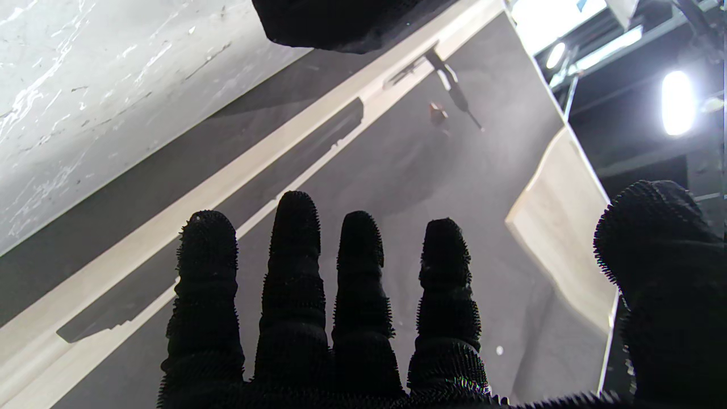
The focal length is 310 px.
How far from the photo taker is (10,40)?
173 millimetres

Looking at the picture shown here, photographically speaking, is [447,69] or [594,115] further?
[594,115]

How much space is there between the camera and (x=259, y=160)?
52.9 cm

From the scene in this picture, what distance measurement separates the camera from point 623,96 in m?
2.90

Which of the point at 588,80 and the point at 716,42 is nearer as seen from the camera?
the point at 716,42

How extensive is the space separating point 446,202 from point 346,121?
0.983ft

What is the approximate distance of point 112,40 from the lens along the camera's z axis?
0.755 ft

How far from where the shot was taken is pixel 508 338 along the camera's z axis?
751 mm

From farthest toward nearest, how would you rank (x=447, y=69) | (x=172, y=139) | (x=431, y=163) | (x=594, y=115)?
1. (x=594, y=115)
2. (x=447, y=69)
3. (x=431, y=163)
4. (x=172, y=139)

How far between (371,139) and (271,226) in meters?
0.28

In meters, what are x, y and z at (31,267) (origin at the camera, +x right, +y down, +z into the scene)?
(-0.376, 0.069, 0.350)

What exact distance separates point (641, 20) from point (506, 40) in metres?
3.31

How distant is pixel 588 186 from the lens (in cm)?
107.0

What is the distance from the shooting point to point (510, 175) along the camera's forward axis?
86.2 centimetres

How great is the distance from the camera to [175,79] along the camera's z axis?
0.34 metres

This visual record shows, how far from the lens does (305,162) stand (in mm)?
572

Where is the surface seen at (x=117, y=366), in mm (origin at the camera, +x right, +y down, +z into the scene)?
(-294, 193, 373)

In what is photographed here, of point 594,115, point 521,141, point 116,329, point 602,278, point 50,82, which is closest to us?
point 50,82

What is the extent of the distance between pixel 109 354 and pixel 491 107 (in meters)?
0.96

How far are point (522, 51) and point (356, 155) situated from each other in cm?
77.9

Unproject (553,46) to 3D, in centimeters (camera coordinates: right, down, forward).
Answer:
(191.6, -158.3, 302.6)

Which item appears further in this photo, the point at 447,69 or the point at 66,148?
the point at 447,69

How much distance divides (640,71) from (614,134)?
1.938ft
